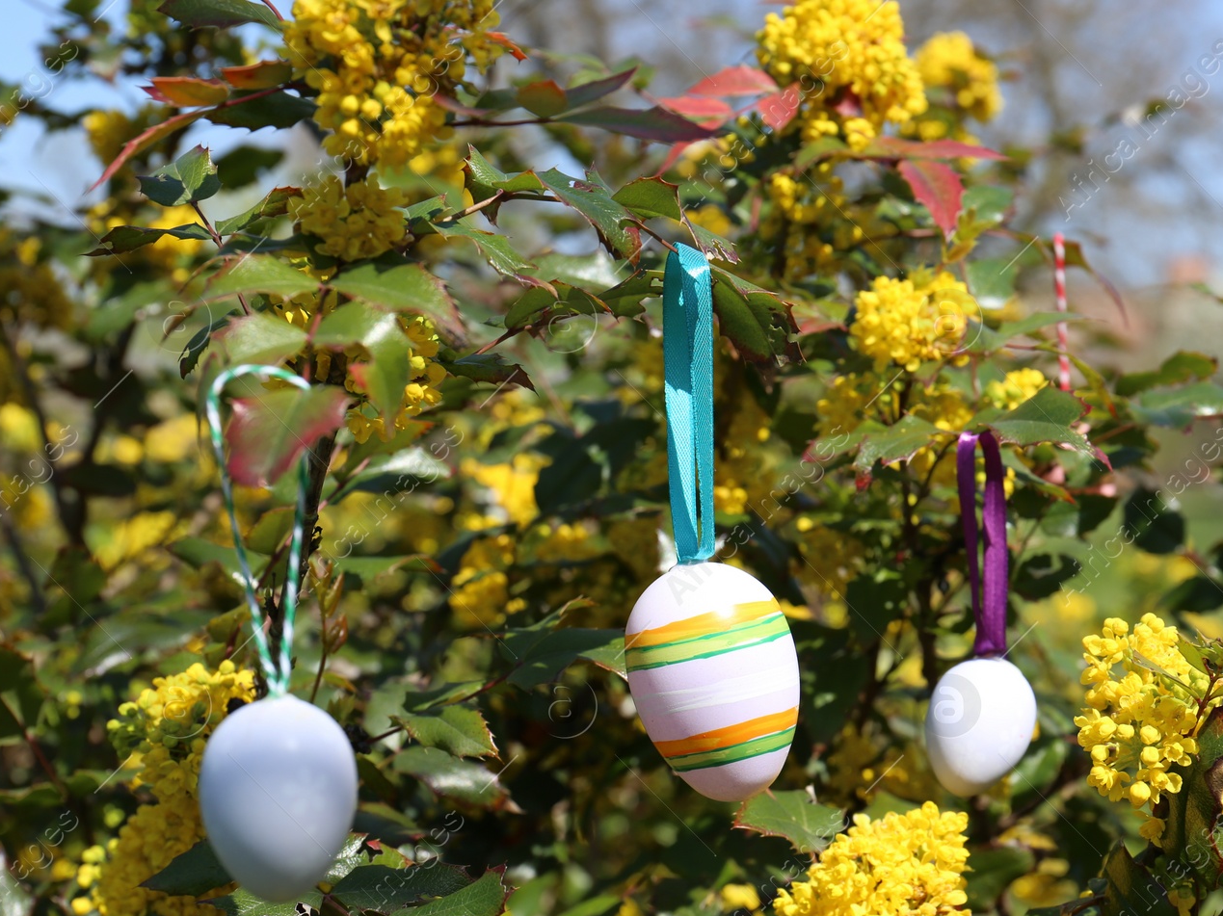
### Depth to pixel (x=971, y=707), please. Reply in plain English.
About 17.7 inches from the camera.

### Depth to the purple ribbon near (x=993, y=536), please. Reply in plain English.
About 18.4 inches from the camera.

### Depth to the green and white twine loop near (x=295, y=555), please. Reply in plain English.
About 13.1 inches from the camera.

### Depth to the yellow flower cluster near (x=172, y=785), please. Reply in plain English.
About 17.4 inches from the camera.

